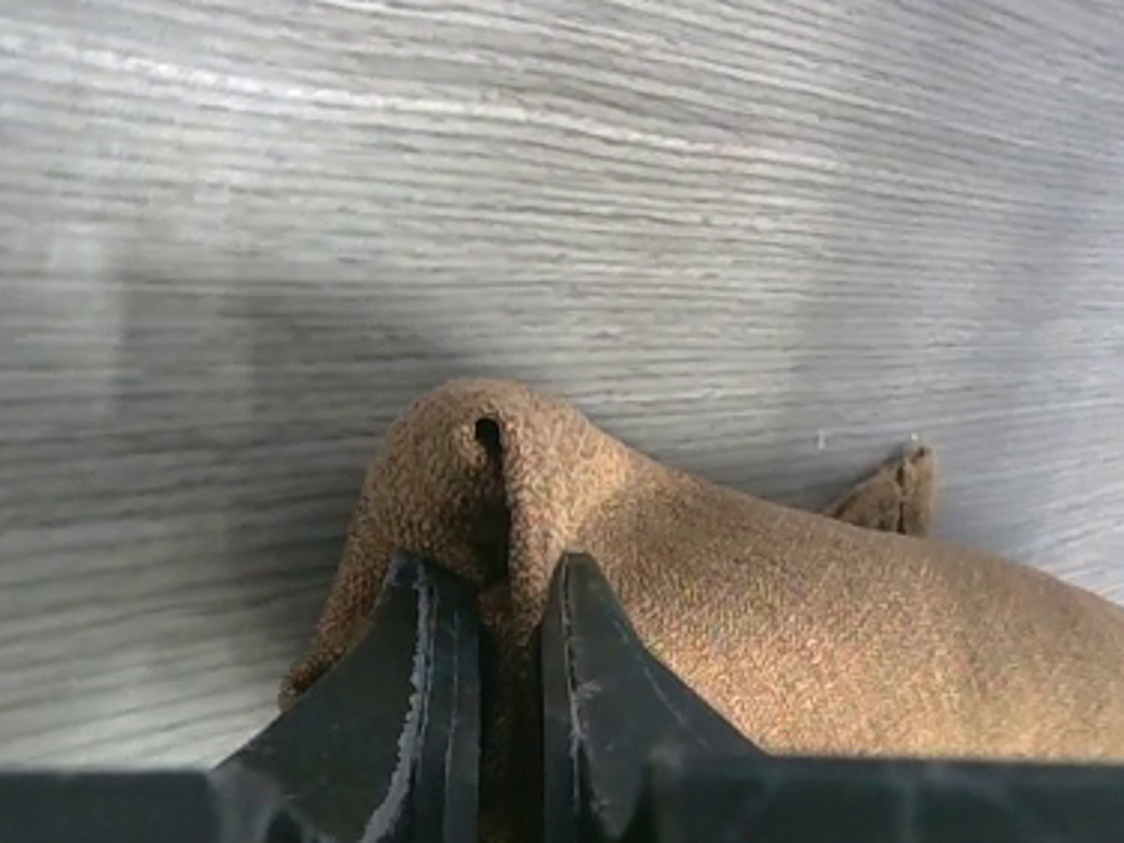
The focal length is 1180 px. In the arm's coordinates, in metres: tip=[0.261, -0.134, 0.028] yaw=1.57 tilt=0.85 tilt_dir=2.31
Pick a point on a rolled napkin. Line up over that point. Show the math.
Rolled napkin: pixel (886, 635)
Spot straight below the gripper: (417, 523)
Gap right in the image ≈ 0.062 m
Gap up in the image ≈ -0.024 m
Image right, in the arm's axes = (cos(yaw), sin(yaw)) = (cos(1.57), sin(1.57)) = (0.001, 1.000)
Image up, in the arm's axes = (-sin(yaw), cos(yaw)) = (-1.000, 0.001)
Move = gap right × image right + gap up × image up = 0.062 × (0.001, 1.000) + (-0.024) × (-1.000, 0.001) = (0.024, 0.062) m
New position = tip + move = (0.261, -0.134) + (0.024, 0.062) = (0.285, -0.072) m
Length of the move = √(0.024² + 0.062²) = 0.066 m
Lined up already (within 0.02 m)? 0.066 ≥ 0.02, so no
